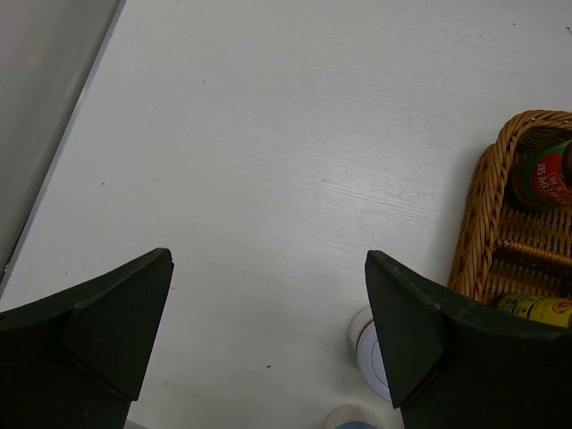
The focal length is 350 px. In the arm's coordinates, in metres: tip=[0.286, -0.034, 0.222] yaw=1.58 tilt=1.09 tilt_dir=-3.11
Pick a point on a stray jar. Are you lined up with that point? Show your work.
Stray jar: at (541, 179)
Where the gripper would land if lowered straight down: (288, 276)
Offset right in the image ≈ 0.211 m
Offset up in the image ≈ 0.074 m
Image right, in the arm's axes = (cos(yaw), sin(yaw)) = (cos(1.58), sin(1.58)) = (-0.009, 1.000)
Image up, in the arm's axes = (-sin(yaw), cos(yaw)) = (-1.000, -0.009)
Move = offset right × image right + offset up × image up = 0.211 × (-0.009, 1.000) + 0.074 × (-1.000, -0.009) = (-0.076, 0.210) m
New position = tip + move = (0.286, -0.034) + (-0.076, 0.210) = (0.210, 0.176) m
Distance to move = √((-0.076)² + 0.210²) = 0.223 m
Lined up (within 0.02 m)? 0.223 ≥ 0.02, so no
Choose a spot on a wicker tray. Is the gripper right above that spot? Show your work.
Wicker tray: at (511, 250)
Where the gripper would land if lowered straight down: (288, 276)
Offset right in the image ≈ 0.188 m
Offset up in the image ≈ 0.017 m
Image right, in the arm's axes = (cos(yaw), sin(yaw)) = (cos(1.58), sin(1.58)) = (-0.009, 1.000)
Image up, in the arm's axes = (-sin(yaw), cos(yaw)) = (-1.000, -0.009)
Move = offset right × image right + offset up × image up = 0.188 × (-0.009, 1.000) + 0.017 × (-1.000, -0.009) = (-0.019, 0.188) m
New position = tip + move = (0.286, -0.034) + (-0.019, 0.188) = (0.267, 0.154) m
Distance to move = √((-0.019)² + 0.188²) = 0.189 m
Lined up (within 0.02 m)? 0.189 ≥ 0.02, so no
